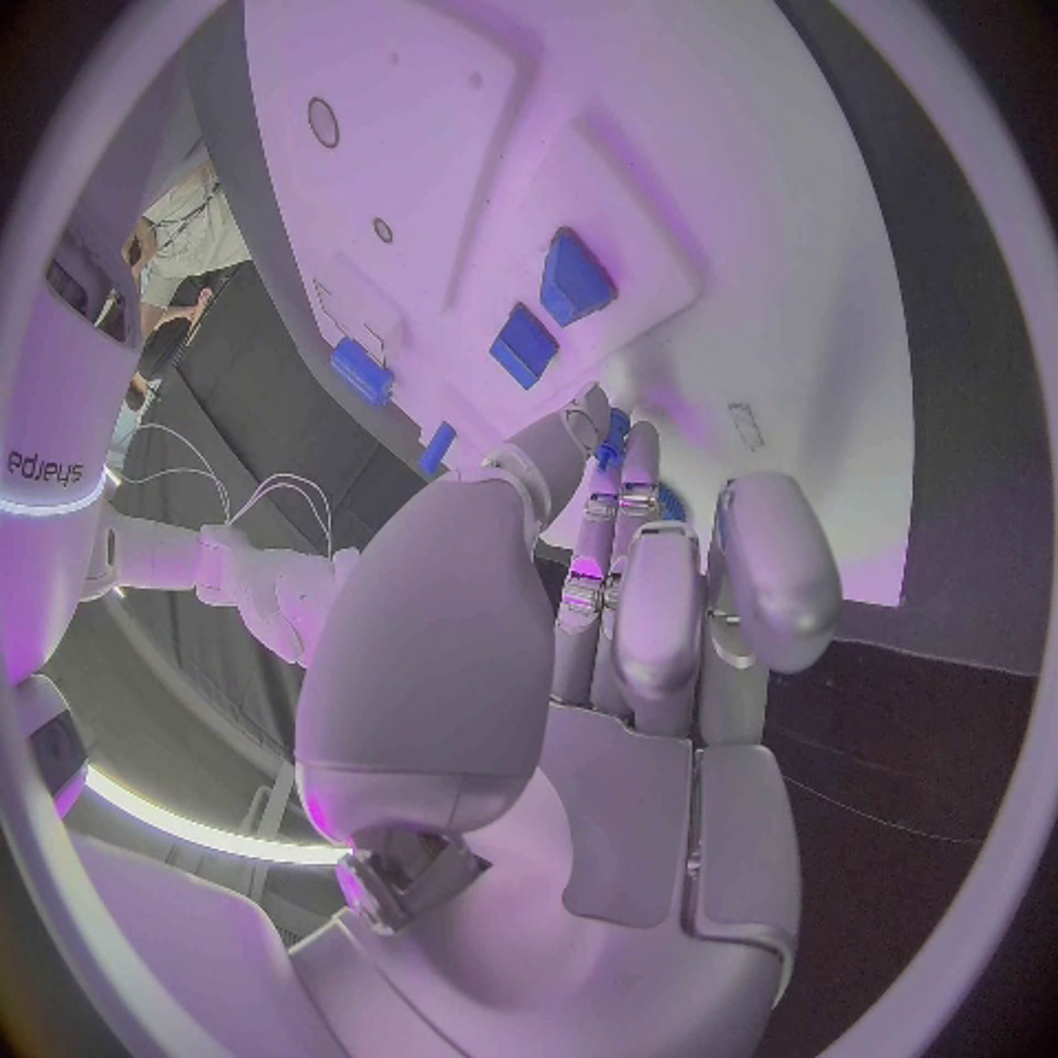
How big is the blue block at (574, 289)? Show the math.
Actual size ≈ 1.9 cm
Edges: (548, 254), (592, 312)
Apparent size = √((592 - 548)² + (312 - 254)²) = 73 px
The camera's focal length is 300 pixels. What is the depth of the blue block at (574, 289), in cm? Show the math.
Depth = focal length · actual size / apparent size = 300 · 1.9 / 73 = 7.8 cm
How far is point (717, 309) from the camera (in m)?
0.071
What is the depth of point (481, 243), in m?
0.093
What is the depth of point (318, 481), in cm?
108.4
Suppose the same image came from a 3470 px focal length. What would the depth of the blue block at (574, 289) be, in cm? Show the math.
Depth = focal length · actual size / apparent size = 3470 · 1.9 / 73 = 90.3 cm
